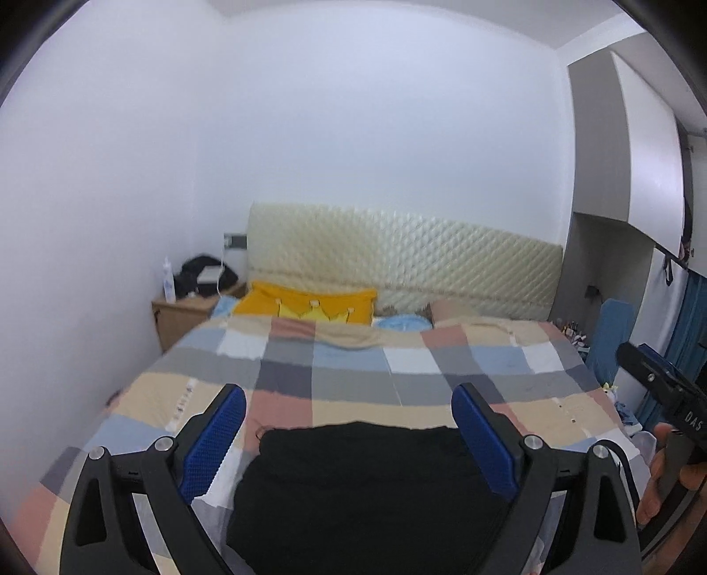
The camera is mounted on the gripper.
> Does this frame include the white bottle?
yes
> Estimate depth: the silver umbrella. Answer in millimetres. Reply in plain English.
I can't see the silver umbrella here.
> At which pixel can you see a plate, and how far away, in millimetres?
No plate in view, so I can't say.
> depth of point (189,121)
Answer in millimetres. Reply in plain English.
Maybe 1110 mm.
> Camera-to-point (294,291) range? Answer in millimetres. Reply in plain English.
Approximately 1286 mm.
